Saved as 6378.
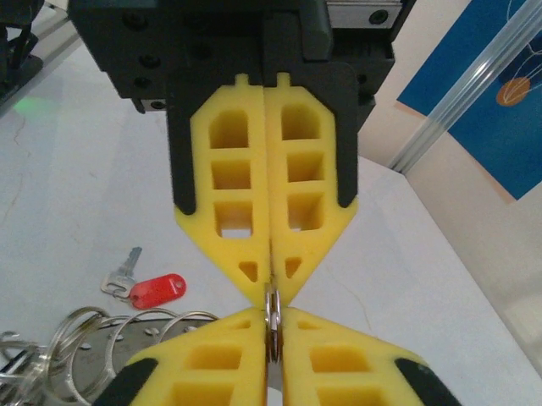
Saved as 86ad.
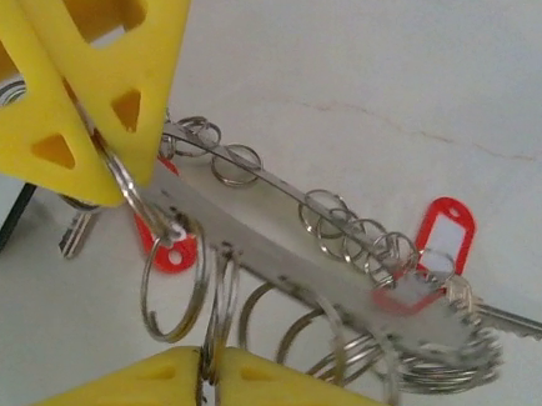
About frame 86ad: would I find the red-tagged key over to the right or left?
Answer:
right
